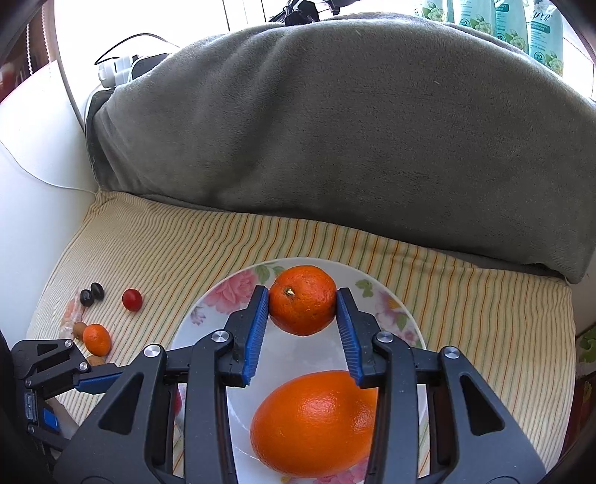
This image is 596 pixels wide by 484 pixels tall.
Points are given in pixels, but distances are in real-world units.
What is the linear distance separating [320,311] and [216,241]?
170 millimetres

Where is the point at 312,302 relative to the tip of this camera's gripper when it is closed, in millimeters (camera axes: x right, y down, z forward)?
(5, -4, -20)

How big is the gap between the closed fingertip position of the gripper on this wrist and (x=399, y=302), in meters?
0.067

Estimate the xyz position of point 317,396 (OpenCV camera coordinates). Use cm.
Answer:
(0.9, 7.6, 8.9)

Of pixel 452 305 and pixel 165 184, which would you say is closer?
pixel 452 305

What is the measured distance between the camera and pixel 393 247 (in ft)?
0.628

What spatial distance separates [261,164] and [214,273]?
116mm

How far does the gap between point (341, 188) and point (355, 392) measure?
0.514 ft

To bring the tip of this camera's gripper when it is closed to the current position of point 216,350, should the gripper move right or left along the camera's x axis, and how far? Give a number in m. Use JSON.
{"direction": "left", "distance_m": 0.030}

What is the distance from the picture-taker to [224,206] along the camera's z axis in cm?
26.7

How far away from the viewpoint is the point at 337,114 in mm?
142

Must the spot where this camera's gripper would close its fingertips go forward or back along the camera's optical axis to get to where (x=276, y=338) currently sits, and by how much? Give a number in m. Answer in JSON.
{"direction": "forward", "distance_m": 0.034}

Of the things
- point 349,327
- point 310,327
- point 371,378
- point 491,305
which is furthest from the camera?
point 491,305

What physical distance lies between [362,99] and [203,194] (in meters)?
0.217

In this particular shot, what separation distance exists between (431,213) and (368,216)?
0.192 ft

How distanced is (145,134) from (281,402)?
0.929 feet

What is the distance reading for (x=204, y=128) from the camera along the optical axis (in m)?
0.175

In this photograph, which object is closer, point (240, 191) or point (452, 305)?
point (452, 305)

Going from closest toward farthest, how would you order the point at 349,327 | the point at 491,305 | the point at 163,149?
the point at 349,327, the point at 491,305, the point at 163,149

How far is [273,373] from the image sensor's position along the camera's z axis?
0.481 feet

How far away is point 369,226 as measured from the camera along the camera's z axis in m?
0.210

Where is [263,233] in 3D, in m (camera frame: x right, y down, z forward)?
(-0.037, -0.002, 0.231)

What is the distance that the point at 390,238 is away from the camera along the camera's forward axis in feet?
0.683

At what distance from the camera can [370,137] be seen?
0.146 metres

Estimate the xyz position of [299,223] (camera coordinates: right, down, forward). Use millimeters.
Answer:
(0, -12, 222)

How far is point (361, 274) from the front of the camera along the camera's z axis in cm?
16.0

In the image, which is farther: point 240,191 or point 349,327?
point 240,191
